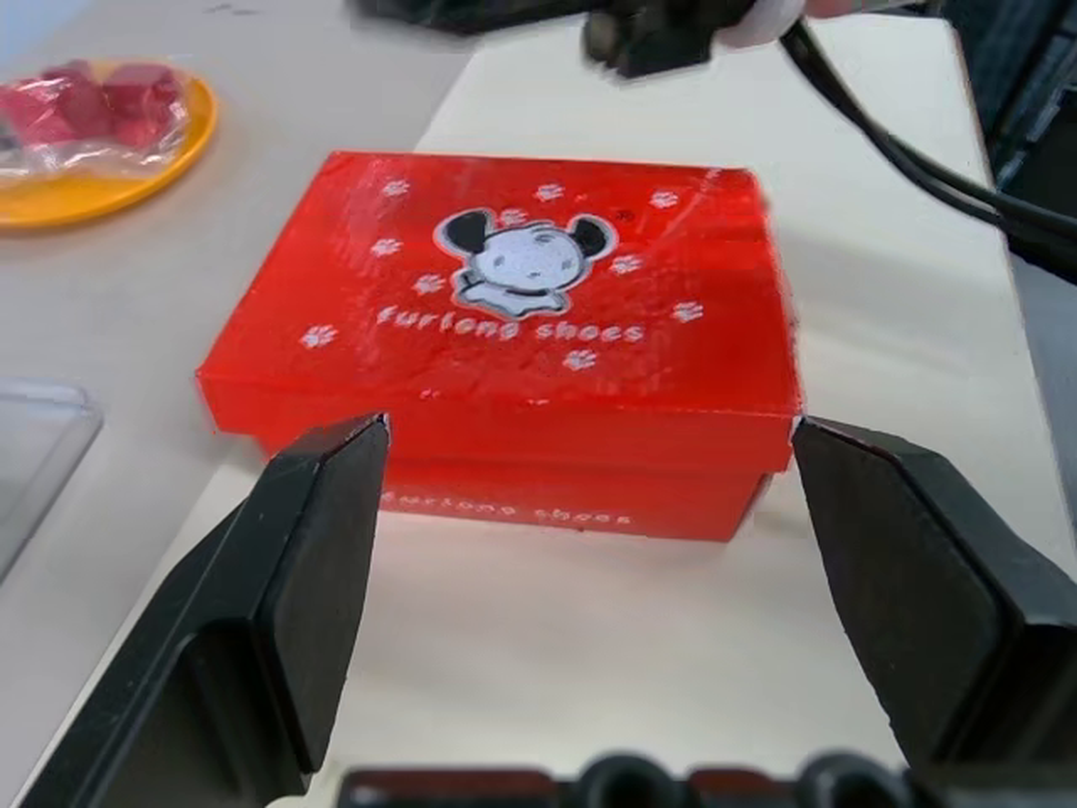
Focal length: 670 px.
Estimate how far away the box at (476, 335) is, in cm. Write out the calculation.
True size ≈ 20.0 cm
Edge pixels: (230, 317), (797, 360)
Size in pixels = √((797 - 230)² + (360 - 317)²) = 569 px
Distance from the camera = focal length · true size / size in pixels = 670 · 20.0 / 569 = 23.6 cm
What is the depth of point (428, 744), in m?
0.21
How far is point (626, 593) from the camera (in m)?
0.24
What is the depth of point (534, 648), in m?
0.23
